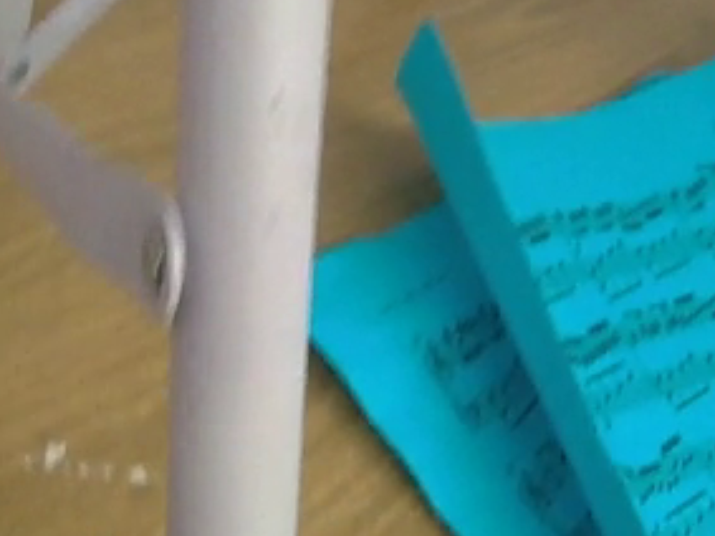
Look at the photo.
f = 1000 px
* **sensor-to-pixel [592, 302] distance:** 287 mm.
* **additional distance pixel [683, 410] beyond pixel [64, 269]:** 40 mm.
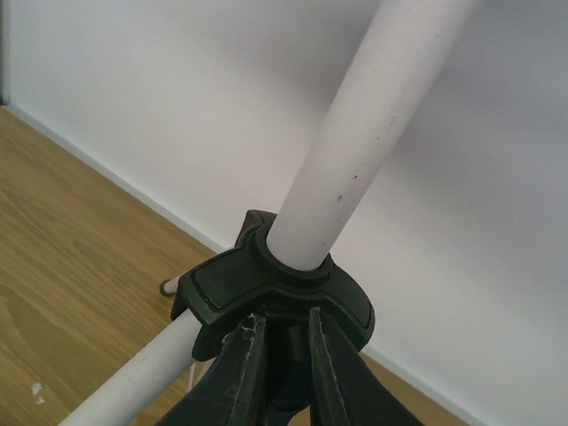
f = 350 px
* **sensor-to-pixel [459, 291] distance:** 409 mm.
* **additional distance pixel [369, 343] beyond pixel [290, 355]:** 404 mm.
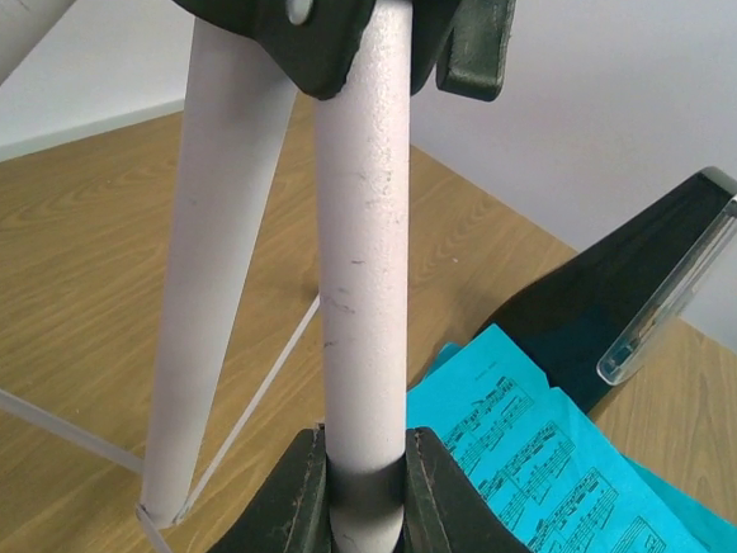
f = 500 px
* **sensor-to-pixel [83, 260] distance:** 334 mm.
